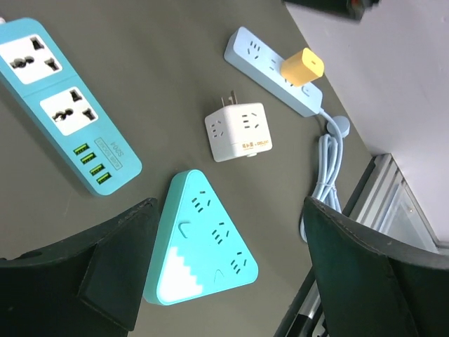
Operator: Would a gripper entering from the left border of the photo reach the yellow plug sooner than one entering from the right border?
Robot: no
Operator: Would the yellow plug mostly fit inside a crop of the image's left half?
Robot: no
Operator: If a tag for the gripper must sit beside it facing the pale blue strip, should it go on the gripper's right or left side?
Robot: right
